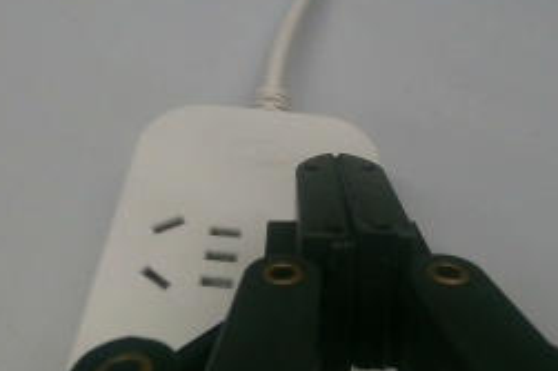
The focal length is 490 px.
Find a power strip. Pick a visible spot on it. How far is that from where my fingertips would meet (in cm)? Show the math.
Where the fingertips would meet: at (319, 192), depth: about 11.2 cm
Power strip: at (218, 154), depth: about 13.9 cm
Forward = object depth - fingertip depth = 13.9 - 11.2 = 2.7 cm
Right of the fingertips: about -2.7 cm
Down from the fingertips: about -0.9 cm
Distance = sqrt(forward^2 + right^2 + down^2) = sqrt(2.7^2 + (-2.7)^2 + (-0.9)^2) = 3.9 cm
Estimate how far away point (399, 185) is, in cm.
17.1
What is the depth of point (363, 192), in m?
0.09
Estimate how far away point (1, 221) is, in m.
0.15
